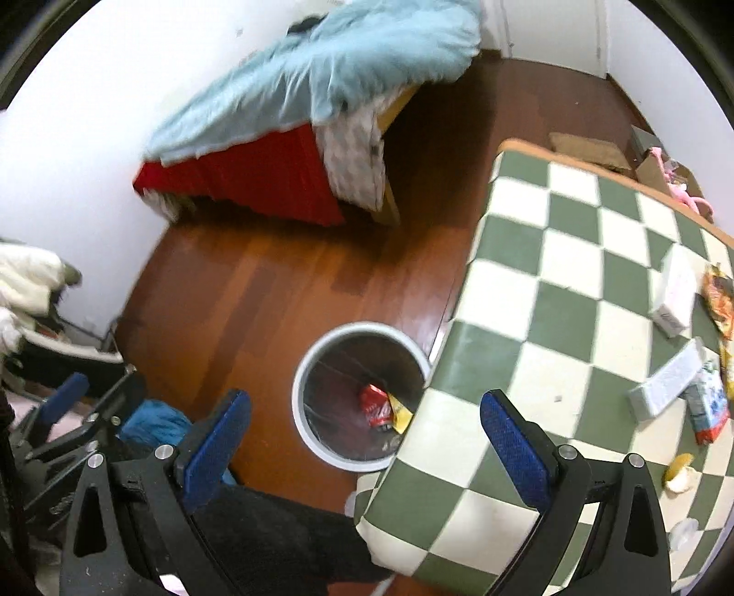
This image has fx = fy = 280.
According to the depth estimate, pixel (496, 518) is 18.5 centimetres from the camera.
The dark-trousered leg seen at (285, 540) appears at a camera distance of 26.7 centimetres.
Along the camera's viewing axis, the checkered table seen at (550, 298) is 25.1 centimetres out.
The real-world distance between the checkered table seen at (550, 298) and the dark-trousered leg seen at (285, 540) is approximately 43.1 centimetres.
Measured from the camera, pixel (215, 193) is 101.0 centimetres away.
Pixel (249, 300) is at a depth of 99.1 centimetres.
